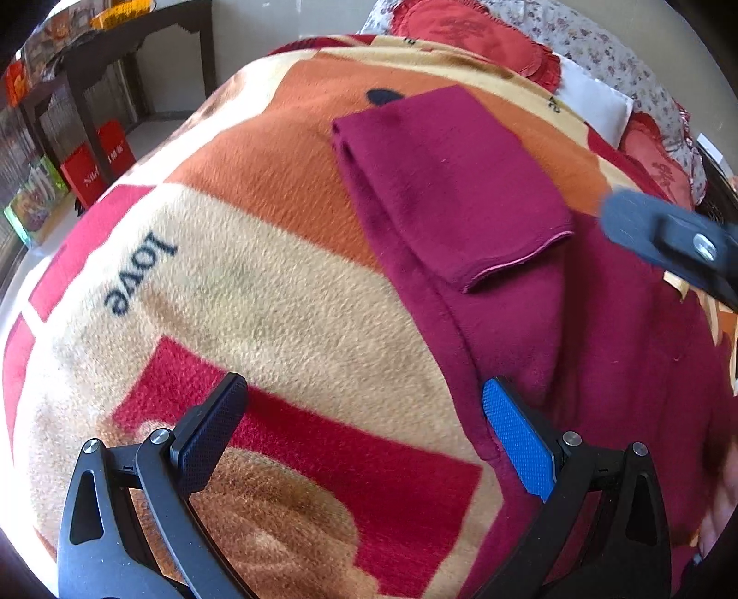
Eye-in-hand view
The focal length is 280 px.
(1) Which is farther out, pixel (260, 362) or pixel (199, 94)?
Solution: My answer is pixel (199, 94).
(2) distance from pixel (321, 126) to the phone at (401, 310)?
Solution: I'd need a view that shows the phone, and this one doesn't.
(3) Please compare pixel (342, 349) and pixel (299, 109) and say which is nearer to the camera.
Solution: Pixel (342, 349) is closer to the camera.
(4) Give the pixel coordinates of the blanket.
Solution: (276, 276)
